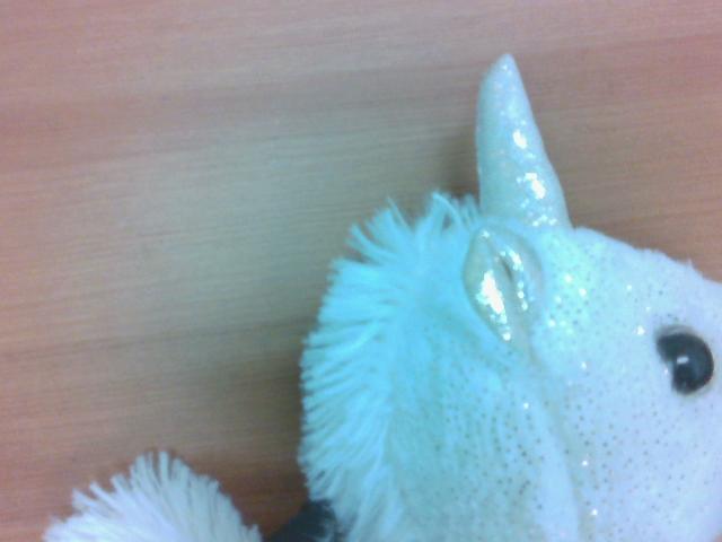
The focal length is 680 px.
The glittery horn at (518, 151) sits 12.7 cm from the camera.
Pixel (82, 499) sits 15.8 cm from the camera.
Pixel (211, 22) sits 15.6 cm from the camera.
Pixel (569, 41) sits 15.8 cm from the camera.
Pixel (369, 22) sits 15.7 cm from the camera.
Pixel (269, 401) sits 16.1 cm from the camera.
